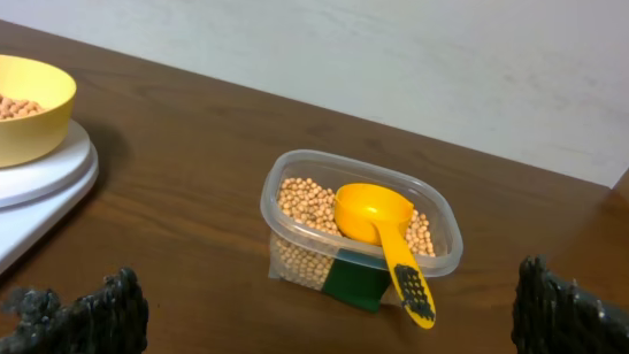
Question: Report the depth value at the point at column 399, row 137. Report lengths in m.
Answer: I'd say 0.604 m.

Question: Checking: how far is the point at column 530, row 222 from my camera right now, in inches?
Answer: Roughly 19.6 in.

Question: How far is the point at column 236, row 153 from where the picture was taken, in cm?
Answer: The point at column 236, row 153 sits about 44.0 cm away.

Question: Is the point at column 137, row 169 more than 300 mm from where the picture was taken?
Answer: Yes

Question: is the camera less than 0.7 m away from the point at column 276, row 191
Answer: Yes

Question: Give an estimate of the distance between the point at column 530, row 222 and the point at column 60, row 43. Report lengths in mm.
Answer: They're about 726 mm apart.

